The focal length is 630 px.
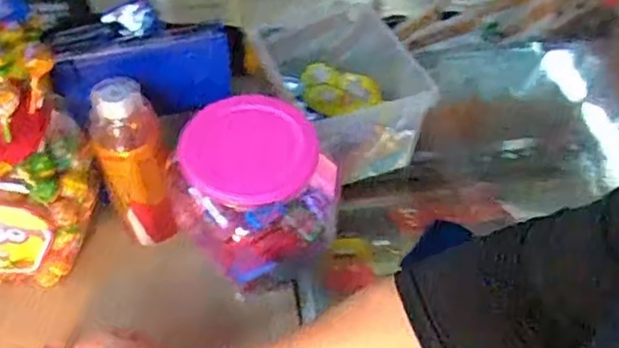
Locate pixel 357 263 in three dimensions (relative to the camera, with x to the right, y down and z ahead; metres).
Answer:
(0.060, 0.111, 0.781)

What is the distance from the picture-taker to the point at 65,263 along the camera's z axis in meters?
0.610

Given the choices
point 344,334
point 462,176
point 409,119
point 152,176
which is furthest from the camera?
point 462,176

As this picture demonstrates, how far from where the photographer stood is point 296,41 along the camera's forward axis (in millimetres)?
914

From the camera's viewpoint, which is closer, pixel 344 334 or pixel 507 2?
pixel 344 334

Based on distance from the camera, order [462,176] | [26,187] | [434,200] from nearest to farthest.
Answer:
[26,187] < [434,200] < [462,176]

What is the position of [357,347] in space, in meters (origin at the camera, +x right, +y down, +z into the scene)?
(0.033, 0.120, 0.437)

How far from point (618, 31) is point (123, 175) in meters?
0.744

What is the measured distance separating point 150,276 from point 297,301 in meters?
0.152

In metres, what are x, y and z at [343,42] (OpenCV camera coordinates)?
(0.049, -0.190, 0.904)

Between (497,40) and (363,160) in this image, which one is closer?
(363,160)

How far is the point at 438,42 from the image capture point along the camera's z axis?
2.955 feet

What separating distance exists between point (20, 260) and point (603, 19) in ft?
2.718

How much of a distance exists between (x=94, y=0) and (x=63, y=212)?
6.627ft

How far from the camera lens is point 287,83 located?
751 millimetres

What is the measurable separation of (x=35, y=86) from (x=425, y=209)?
0.572 metres

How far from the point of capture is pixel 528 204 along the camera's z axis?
0.928 meters

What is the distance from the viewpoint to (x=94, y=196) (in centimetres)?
60.4

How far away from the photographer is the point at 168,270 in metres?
0.640

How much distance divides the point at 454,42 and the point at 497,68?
0.073m

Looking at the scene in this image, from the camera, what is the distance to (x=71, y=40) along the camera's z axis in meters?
0.602

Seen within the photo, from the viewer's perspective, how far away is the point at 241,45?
861 mm
